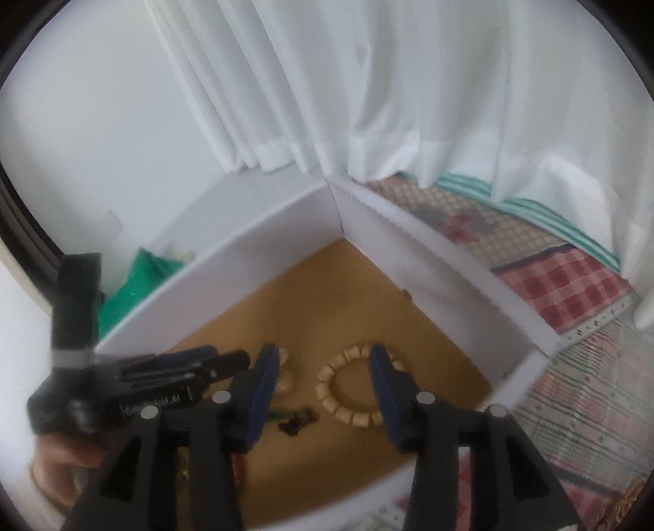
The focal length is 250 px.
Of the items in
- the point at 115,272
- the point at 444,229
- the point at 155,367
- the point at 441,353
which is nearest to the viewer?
the point at 155,367

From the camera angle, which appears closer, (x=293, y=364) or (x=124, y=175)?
(x=293, y=364)

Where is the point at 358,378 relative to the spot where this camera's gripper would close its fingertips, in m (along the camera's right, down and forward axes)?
(0.035, 0.060, 0.109)

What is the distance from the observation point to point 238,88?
0.471 meters

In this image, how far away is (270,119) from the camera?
0.542 m

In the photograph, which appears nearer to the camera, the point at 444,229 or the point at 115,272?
the point at 444,229

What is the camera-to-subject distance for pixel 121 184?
0.571m

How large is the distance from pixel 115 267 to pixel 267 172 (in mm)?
629

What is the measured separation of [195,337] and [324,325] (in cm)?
20.6

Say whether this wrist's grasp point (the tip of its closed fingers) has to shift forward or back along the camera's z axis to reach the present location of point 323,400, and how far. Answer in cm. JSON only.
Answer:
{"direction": "forward", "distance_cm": 10.0}

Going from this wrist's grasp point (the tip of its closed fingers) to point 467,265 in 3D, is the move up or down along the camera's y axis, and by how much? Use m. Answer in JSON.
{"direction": "up", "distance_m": 0.049}

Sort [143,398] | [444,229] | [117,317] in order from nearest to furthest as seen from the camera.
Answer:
[143,398]
[444,229]
[117,317]

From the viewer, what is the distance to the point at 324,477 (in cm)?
18.2

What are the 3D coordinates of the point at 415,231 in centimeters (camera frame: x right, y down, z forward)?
(7.9, -4.3, 20.1)

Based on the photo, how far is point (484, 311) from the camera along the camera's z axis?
154 mm

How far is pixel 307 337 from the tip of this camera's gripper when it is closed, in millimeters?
161

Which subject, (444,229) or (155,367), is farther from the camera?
(444,229)

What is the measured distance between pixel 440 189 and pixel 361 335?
0.938ft

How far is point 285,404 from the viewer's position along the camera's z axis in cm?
24.3

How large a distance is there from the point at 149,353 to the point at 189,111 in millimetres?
778

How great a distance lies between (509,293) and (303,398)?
21.3 cm

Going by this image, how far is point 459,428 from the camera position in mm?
62

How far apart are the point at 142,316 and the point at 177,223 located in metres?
0.539

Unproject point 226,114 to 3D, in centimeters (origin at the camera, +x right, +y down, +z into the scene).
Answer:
(-28.7, -50.0, 58.8)

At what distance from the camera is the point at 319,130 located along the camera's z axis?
1.427 ft

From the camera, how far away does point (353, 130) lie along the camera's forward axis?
369mm

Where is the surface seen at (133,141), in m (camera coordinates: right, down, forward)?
(-0.610, -0.452, 0.538)
